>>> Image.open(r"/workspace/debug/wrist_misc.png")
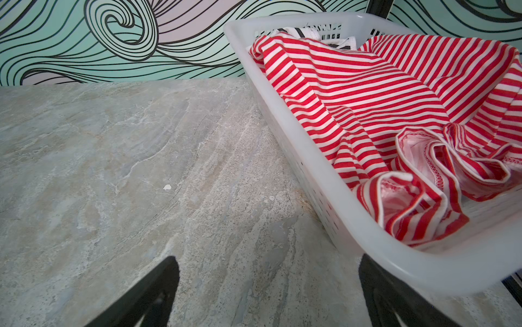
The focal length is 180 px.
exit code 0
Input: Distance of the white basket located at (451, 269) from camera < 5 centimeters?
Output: No
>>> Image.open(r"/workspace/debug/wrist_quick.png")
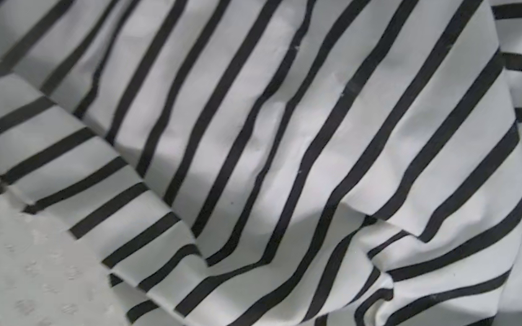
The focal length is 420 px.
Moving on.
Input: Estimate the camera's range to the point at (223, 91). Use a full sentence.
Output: The point at (223, 91) lies at roughly 18 centimeters from the camera.
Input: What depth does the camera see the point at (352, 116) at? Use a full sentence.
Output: The point at (352, 116) appears at a camera distance of 16 centimeters.
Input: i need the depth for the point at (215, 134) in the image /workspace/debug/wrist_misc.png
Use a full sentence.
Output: From where the picture was taken, the point at (215, 134) in the image /workspace/debug/wrist_misc.png is about 27 centimeters away.
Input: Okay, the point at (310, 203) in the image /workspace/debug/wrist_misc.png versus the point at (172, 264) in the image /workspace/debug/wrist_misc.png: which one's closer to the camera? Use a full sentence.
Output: In the depth comparison of the point at (310, 203) in the image /workspace/debug/wrist_misc.png and the point at (172, 264) in the image /workspace/debug/wrist_misc.png, the closer one is the point at (172, 264) in the image /workspace/debug/wrist_misc.png.
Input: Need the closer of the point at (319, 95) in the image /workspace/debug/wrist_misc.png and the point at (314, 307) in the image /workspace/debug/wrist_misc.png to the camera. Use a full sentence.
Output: Between the point at (319, 95) in the image /workspace/debug/wrist_misc.png and the point at (314, 307) in the image /workspace/debug/wrist_misc.png, the lens is nearest to the point at (314, 307) in the image /workspace/debug/wrist_misc.png.
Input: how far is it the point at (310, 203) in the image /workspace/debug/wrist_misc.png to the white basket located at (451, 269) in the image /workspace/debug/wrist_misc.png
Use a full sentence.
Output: The direct distance between the point at (310, 203) in the image /workspace/debug/wrist_misc.png and the white basket located at (451, 269) in the image /workspace/debug/wrist_misc.png works out to 13 centimeters.
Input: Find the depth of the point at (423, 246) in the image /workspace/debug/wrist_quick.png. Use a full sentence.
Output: The camera's distance to the point at (423, 246) in the image /workspace/debug/wrist_quick.png comes out to 17 centimeters.
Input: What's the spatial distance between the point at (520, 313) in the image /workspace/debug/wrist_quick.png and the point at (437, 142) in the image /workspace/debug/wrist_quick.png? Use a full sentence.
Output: distance from the point at (520, 313) in the image /workspace/debug/wrist_quick.png to the point at (437, 142) in the image /workspace/debug/wrist_quick.png is roughly 8 centimeters
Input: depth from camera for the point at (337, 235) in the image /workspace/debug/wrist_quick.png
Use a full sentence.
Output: The range from the camera to the point at (337, 235) in the image /workspace/debug/wrist_quick.png is 18 centimeters.
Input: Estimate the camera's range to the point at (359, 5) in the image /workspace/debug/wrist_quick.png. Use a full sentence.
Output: The depth at the point at (359, 5) in the image /workspace/debug/wrist_quick.png is 17 centimeters.
